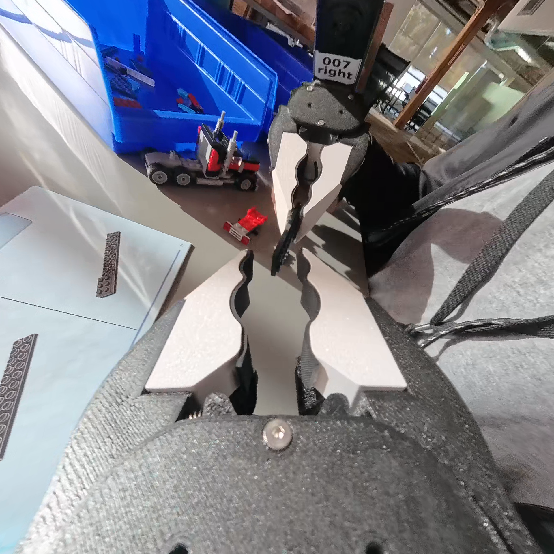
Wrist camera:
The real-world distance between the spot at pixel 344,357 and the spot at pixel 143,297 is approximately 16.0 cm.
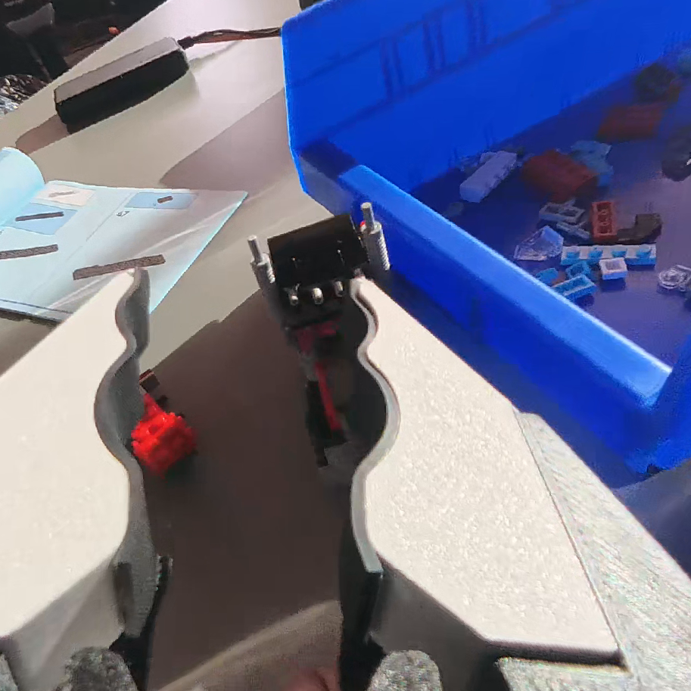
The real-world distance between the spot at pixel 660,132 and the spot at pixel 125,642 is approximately 32.0 cm.
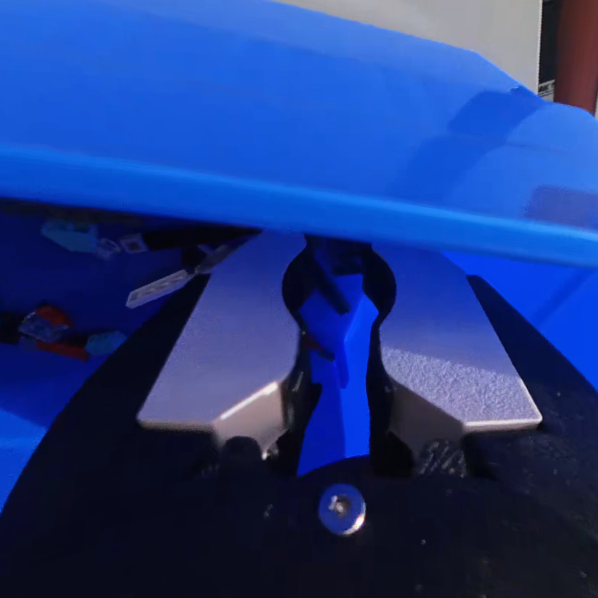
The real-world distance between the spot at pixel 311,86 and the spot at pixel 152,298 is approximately 15.3 cm.
